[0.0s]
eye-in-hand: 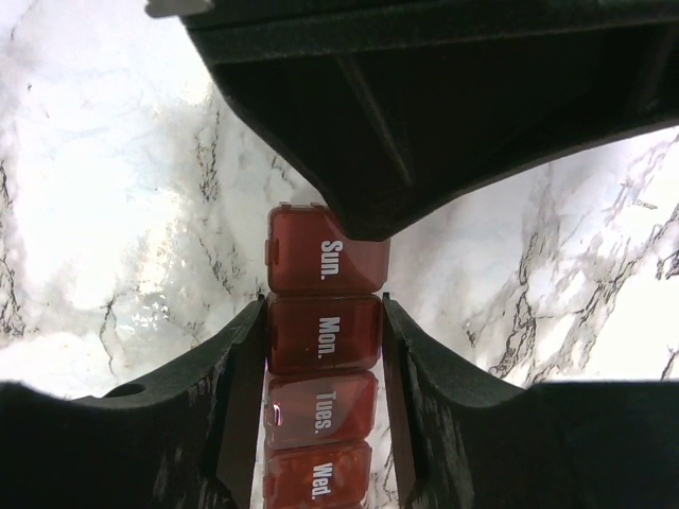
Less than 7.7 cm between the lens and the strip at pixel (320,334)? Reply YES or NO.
NO.
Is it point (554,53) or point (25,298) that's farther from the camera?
For point (554,53) versus point (25,298), the deeper object is point (25,298).
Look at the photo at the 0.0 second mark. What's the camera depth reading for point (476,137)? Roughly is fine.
Seen from the camera, point (476,137) lies at a depth of 8 cm.
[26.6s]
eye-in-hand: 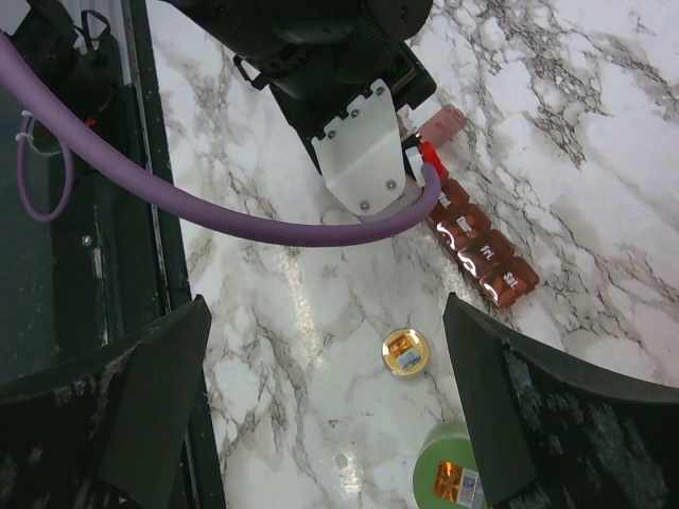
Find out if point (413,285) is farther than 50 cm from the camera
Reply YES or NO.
NO.
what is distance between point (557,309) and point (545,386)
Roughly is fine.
The estimated distance from point (545,386) to point (557,309) is 29 cm.
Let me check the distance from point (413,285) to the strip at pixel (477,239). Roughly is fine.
The distance of point (413,285) from the strip at pixel (477,239) is about 7 cm.
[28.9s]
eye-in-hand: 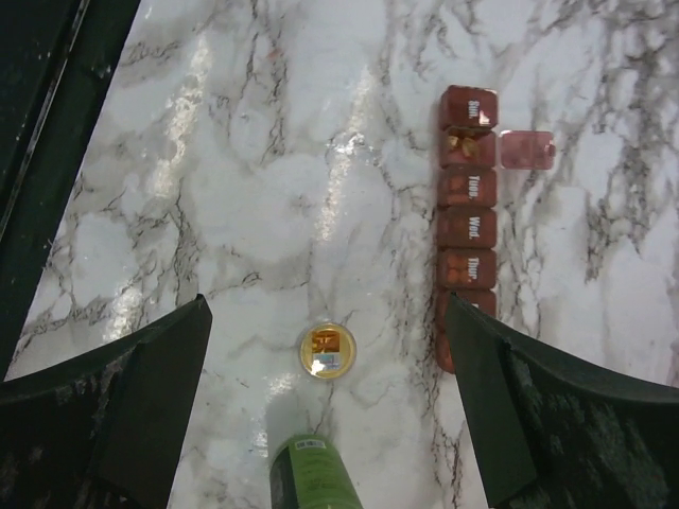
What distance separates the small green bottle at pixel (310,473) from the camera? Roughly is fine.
As far as I can tell, the small green bottle at pixel (310,473) is 23 cm from the camera.
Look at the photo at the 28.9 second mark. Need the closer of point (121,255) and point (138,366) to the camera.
Of the two, point (121,255) and point (138,366), the one nearest the camera is point (138,366).
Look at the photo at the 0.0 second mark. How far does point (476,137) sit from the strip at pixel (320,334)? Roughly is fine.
The real-world distance between the strip at pixel (320,334) and point (476,137) is approximately 8 cm.
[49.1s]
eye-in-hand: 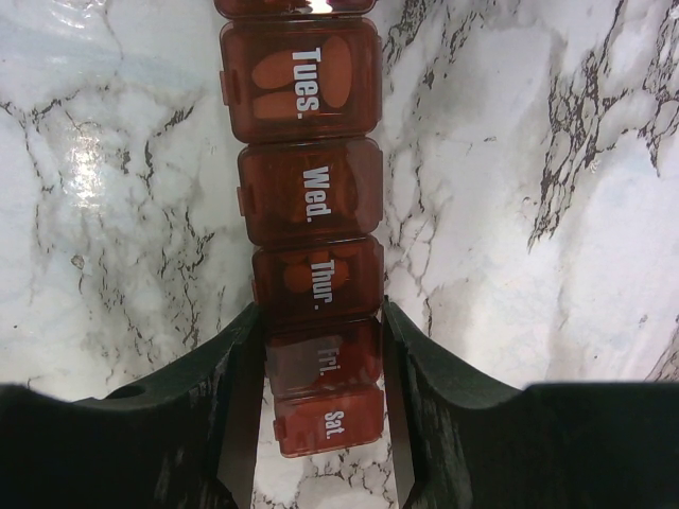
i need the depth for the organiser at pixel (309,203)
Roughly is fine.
Looking through the camera, the organiser at pixel (309,203) is about 12 cm away.
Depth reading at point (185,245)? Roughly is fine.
The camera is separated from point (185,245) by 14 cm.
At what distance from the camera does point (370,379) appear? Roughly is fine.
Point (370,379) is at a depth of 15 cm.
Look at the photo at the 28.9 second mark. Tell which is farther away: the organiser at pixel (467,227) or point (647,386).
In terms of distance to the camera, between the organiser at pixel (467,227) and point (647,386) the larger belongs to the organiser at pixel (467,227).
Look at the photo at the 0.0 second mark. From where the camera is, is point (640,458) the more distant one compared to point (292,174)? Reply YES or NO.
NO.
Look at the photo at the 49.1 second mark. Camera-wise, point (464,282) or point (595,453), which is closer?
The nearer to the camera, of point (464,282) and point (595,453), is point (595,453).
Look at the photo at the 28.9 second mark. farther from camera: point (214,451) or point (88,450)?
Looking at point (214,451) and point (88,450), the one further back is point (214,451).
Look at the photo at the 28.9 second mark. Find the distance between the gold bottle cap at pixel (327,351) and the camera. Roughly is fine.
In camera coordinates, the gold bottle cap at pixel (327,351) has a depth of 27 cm.
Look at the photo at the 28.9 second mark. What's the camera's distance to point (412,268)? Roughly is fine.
The depth of point (412,268) is 30 cm.
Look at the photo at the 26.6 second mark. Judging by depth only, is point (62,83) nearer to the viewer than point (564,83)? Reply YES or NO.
NO.
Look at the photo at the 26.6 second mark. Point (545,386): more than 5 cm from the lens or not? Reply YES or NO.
YES.
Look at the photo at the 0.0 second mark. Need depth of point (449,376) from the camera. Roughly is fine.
The camera is separated from point (449,376) by 8 cm.
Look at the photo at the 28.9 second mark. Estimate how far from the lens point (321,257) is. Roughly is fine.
Seen from the camera, point (321,257) lies at a depth of 29 cm.
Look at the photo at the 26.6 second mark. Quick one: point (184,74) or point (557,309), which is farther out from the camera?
Between point (557,309) and point (184,74), the more distant from the lens is point (184,74).
